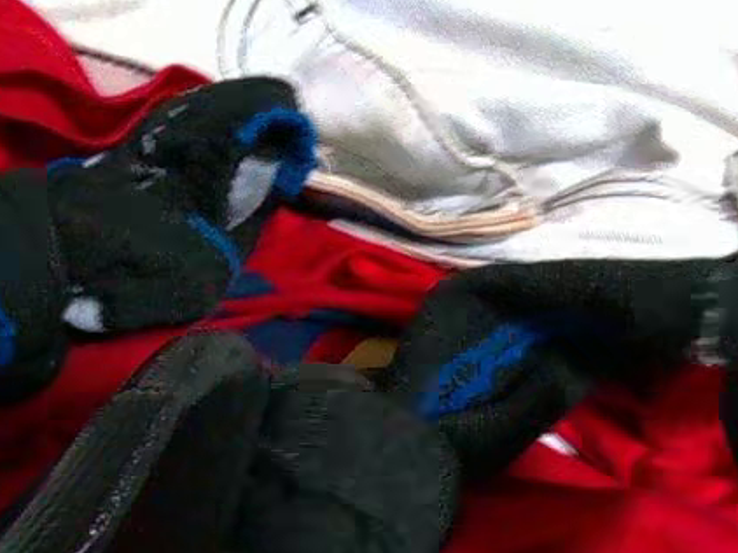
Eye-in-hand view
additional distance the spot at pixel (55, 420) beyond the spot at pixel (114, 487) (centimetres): 8.8
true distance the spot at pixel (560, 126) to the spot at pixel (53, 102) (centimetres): 12.6
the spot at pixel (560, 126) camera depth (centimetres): 19.1
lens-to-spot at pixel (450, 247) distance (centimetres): 18.1
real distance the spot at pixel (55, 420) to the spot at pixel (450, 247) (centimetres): 9.8
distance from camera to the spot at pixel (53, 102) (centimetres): 17.1
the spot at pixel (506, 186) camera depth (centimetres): 19.0
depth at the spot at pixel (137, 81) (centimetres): 18.8
